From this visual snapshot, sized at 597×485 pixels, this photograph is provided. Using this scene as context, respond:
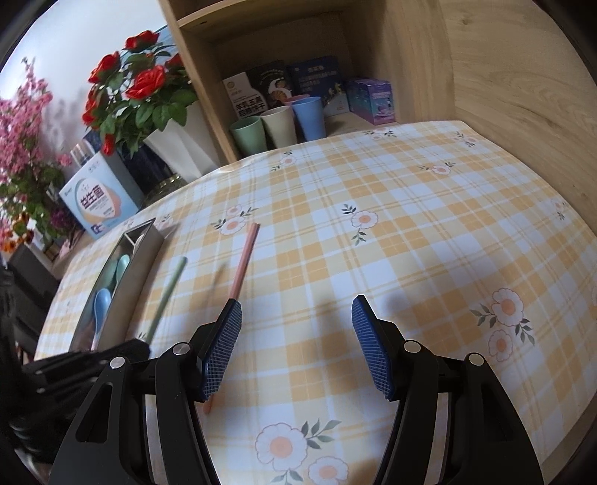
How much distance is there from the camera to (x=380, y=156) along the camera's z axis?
34.1 cm

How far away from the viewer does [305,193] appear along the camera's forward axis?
317 millimetres

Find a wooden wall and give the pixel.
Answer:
[522,93]

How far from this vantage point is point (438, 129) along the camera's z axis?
0.366 metres

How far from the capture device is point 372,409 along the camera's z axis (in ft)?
0.397

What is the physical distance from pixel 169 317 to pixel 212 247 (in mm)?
108

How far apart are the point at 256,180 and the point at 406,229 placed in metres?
0.268

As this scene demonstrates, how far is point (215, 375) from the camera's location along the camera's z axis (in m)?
0.074

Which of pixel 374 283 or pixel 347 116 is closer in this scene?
pixel 374 283

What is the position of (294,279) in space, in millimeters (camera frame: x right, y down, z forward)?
(1, 30, 219)

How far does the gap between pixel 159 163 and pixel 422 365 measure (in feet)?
2.716

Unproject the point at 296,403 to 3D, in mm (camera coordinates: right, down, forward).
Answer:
(1, 112, 139)

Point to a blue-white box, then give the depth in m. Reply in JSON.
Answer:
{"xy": [98, 202], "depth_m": 0.514}

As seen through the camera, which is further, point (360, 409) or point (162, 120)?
point (162, 120)

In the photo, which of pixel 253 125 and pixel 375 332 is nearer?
pixel 375 332

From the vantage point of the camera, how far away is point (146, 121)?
308 mm

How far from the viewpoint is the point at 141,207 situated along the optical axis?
57.7 centimetres

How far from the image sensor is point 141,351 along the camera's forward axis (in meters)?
0.147

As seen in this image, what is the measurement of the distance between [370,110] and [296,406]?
0.611 meters
